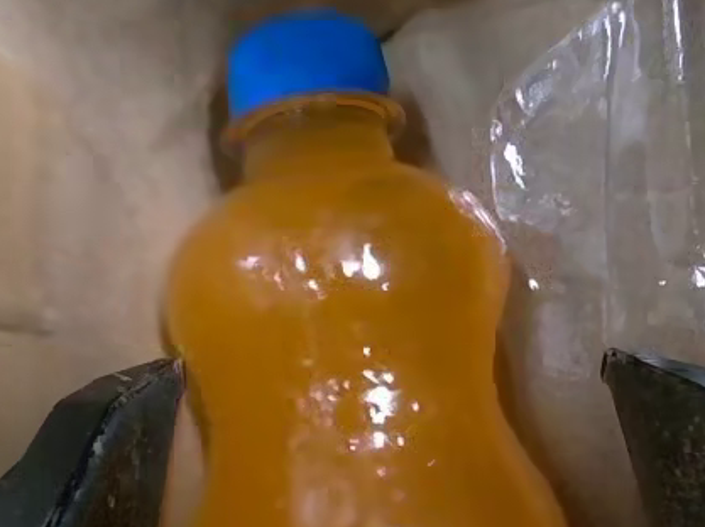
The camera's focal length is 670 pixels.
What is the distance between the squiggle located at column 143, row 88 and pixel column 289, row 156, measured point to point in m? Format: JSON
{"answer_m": null}
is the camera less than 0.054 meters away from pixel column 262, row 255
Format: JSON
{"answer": false}
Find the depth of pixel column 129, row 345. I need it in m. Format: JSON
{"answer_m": 0.105}
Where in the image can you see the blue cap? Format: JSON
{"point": [306, 65]}
